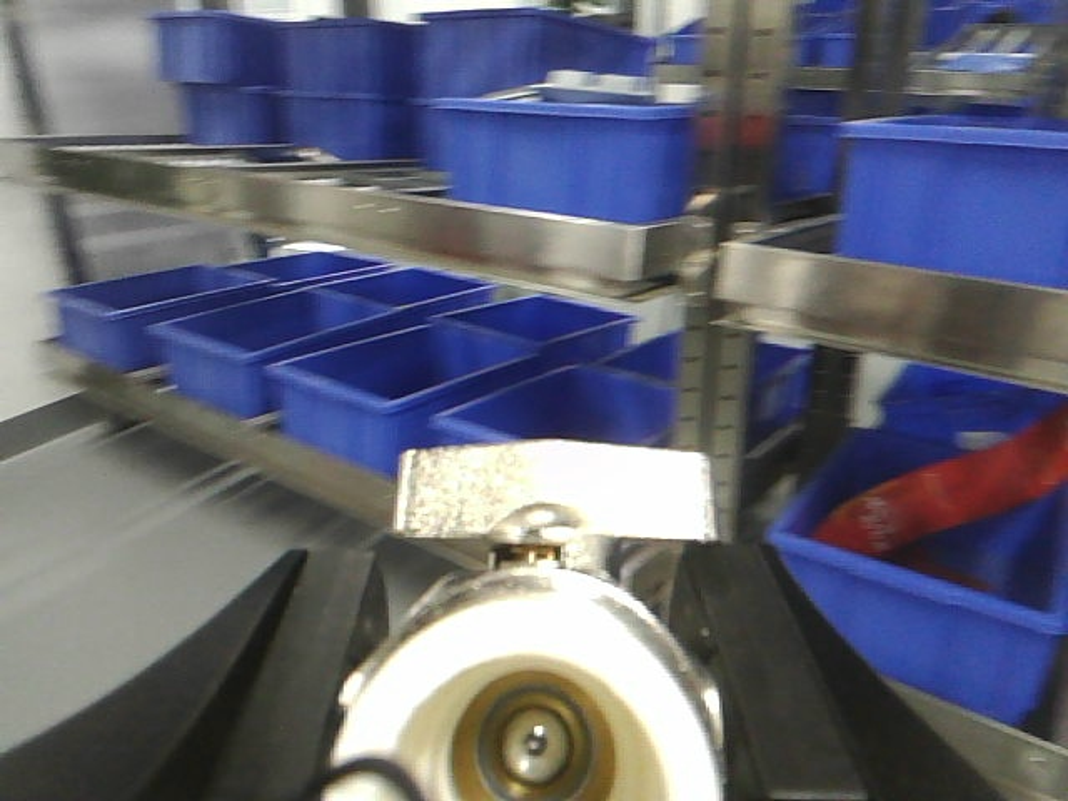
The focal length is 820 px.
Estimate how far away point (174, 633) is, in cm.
166.5
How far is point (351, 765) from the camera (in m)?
0.088
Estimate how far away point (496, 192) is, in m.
1.240
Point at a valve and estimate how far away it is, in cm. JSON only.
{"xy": [529, 716], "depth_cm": 11.2}
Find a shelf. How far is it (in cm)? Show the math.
Pixel: (885, 307)
Endpoints: (888, 353), (902, 268)
Apparent span = sqrt((902 - 888)^2 + (353 - 268)^2) = 86 px
Actual span ≈ 9.5 cm
Depth = focal length * actual span / apparent span = 820 * 9.5 / 86 = 90.6 cm
